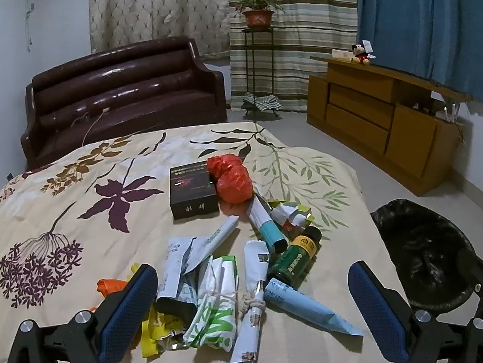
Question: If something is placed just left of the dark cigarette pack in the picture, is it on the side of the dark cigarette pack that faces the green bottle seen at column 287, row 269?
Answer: No

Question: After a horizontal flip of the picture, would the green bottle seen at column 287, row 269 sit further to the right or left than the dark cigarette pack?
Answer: Left

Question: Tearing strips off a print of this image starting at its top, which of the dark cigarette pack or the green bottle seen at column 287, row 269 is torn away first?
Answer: The dark cigarette pack

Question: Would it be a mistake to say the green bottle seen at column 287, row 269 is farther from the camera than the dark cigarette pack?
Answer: Yes

